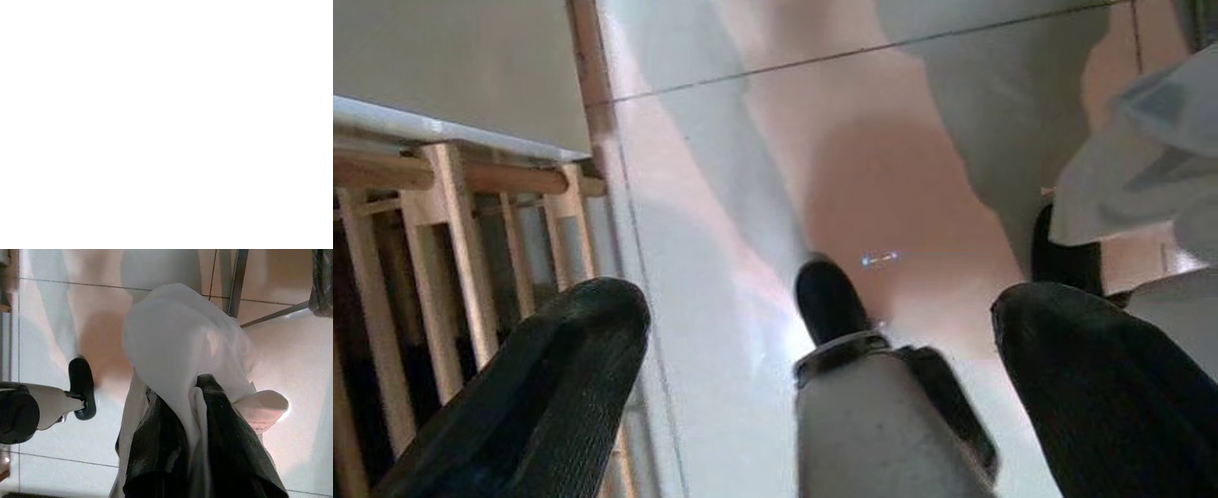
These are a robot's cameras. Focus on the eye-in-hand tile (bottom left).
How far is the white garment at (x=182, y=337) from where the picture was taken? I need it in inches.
About 3.5in
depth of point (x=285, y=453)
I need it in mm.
About 635mm
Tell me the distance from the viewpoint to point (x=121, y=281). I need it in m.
About 0.584m
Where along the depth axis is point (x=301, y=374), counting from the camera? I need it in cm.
About 60.6cm
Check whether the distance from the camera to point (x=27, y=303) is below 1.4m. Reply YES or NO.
YES
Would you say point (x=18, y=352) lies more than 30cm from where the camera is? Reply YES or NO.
YES
